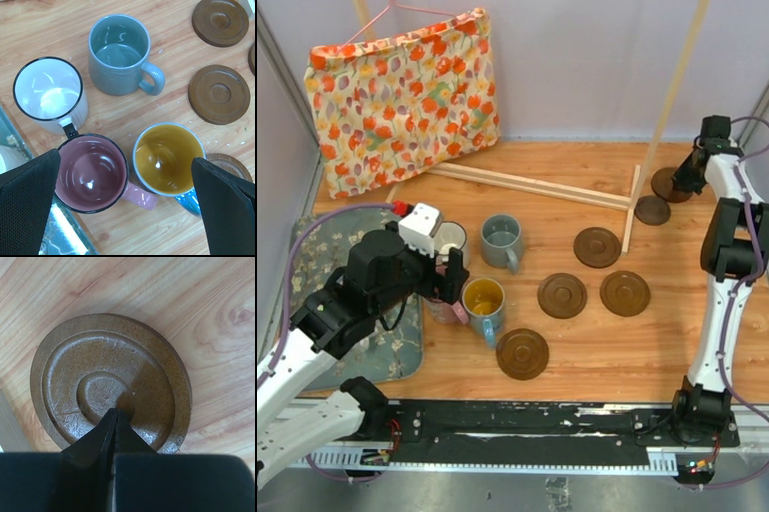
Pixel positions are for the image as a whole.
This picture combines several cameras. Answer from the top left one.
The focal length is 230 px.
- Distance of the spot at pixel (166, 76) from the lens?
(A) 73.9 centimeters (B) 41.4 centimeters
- B
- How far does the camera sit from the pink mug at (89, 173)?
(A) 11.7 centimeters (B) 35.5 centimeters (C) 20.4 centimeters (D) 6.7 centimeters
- B
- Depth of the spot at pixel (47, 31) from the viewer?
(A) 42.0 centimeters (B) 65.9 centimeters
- A
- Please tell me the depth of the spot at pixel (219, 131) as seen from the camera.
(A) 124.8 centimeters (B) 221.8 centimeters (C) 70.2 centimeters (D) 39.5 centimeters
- D
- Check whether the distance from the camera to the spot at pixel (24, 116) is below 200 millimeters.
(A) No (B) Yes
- A
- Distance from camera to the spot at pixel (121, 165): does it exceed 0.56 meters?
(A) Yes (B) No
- B
